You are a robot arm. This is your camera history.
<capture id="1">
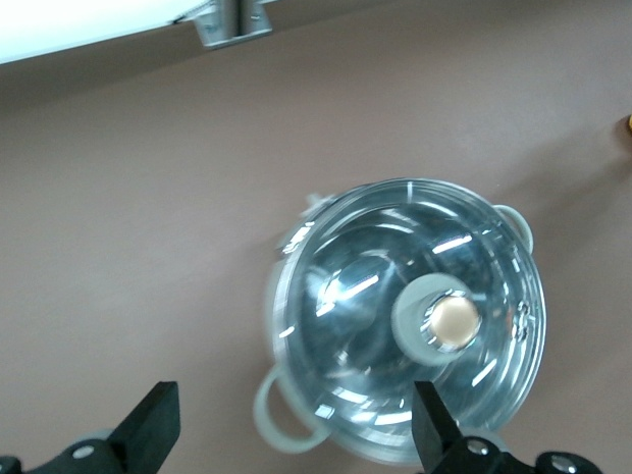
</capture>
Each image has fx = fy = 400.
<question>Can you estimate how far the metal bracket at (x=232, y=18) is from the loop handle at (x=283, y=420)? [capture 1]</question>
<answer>0.460 meters</answer>
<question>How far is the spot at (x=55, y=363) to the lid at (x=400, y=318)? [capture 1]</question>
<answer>0.350 meters</answer>
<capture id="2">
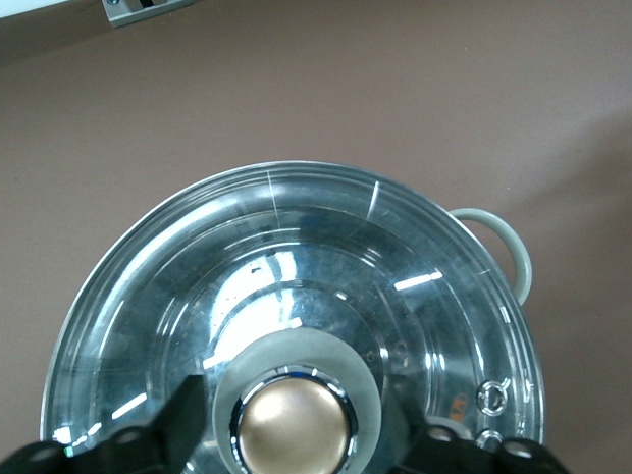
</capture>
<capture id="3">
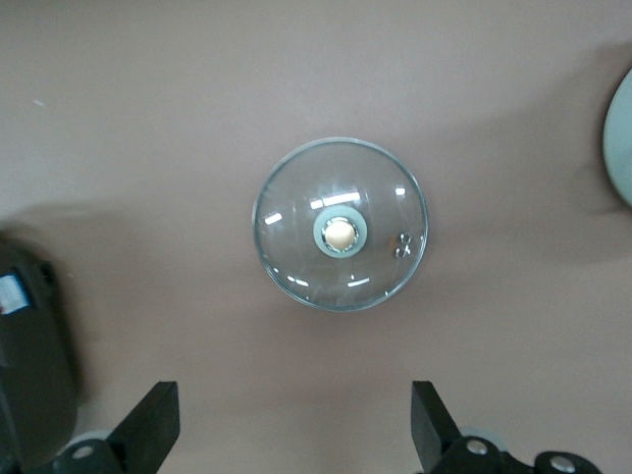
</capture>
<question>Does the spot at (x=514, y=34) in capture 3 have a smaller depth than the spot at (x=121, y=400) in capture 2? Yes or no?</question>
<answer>No</answer>
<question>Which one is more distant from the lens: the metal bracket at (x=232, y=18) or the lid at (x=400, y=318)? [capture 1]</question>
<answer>The metal bracket</answer>
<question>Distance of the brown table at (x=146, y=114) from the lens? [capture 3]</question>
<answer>0.528 meters</answer>
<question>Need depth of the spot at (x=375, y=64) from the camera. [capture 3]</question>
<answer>0.495 meters</answer>
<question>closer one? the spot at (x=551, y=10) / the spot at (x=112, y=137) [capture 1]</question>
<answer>The spot at (x=112, y=137)</answer>
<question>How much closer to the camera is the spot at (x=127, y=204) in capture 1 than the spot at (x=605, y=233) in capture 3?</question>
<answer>0.079 meters</answer>
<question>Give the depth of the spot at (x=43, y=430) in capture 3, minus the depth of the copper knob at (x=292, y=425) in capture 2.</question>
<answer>0.370 meters</answer>
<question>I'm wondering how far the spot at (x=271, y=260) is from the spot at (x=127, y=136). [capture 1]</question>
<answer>0.212 meters</answer>
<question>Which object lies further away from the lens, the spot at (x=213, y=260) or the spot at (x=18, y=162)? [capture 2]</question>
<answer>The spot at (x=18, y=162)</answer>
